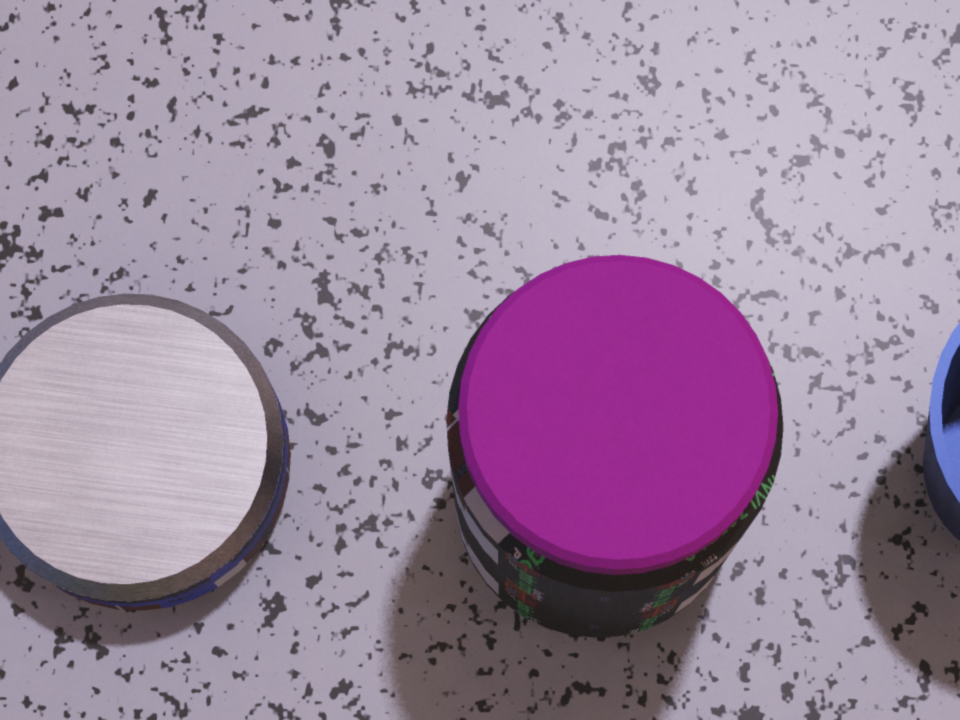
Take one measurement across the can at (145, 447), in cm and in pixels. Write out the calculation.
Physical size: about 8.6 cm
Edge pixels: (145, 294), (145, 609)
Apparent size = 609 - 294 = 315 px
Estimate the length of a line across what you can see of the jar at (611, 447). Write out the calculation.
Physical size: about 7.9 cm
Edge pixels: (467, 345), (740, 538)
Apparent size = sqrt((740 - 467)^2 + (538 - 345)^2) = 334 px
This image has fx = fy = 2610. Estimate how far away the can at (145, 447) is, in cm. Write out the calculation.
Depth = focal length * physical size / apparent size = 2610 * 8.6 / 315 = 71.3 cm
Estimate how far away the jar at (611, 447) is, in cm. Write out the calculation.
Depth = focal length * physical size / apparent size = 2610 * 7.9 / 334 = 61.7 cm
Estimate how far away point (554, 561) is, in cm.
60.5
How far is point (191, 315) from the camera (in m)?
0.72
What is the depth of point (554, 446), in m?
0.60
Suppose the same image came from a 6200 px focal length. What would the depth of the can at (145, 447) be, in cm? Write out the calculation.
Depth = focal length * physical size / apparent size = 6200 * 8.6 / 315 = 169.3 cm
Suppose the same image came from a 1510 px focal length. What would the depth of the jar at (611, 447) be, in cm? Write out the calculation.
Depth = focal length * physical size / apparent size = 1510 * 7.9 / 334 = 35.7 cm
